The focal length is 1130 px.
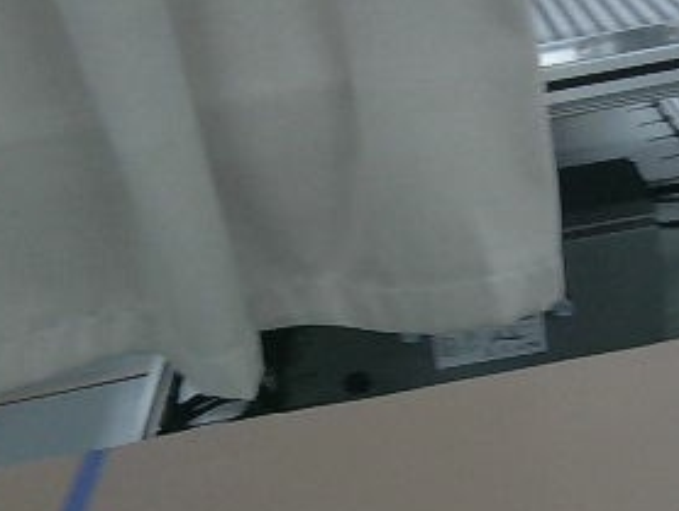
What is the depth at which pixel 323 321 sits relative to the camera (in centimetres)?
117.5

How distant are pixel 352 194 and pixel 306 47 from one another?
0.465 feet

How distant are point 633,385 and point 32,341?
2.675 ft

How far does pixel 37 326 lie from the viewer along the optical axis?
1160mm

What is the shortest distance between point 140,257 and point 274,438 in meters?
0.671

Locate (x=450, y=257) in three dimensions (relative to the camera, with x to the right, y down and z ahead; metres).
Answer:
(0.104, 0.002, 1.064)

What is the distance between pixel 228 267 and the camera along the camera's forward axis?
1048 mm

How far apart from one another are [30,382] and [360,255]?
347mm

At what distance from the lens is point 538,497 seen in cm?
40.8

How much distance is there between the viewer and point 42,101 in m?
1.072

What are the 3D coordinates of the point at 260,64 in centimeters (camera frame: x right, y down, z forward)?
(-6.9, -17.1, 105.6)

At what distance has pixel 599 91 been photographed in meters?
1.031

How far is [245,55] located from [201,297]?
0.221 meters

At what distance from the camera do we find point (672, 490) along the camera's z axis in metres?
0.392

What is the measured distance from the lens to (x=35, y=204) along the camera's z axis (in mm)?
1111

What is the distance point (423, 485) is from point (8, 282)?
786mm

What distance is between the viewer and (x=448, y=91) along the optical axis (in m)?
1.009

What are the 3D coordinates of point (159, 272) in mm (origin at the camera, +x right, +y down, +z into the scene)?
(-164, 17, 1091)
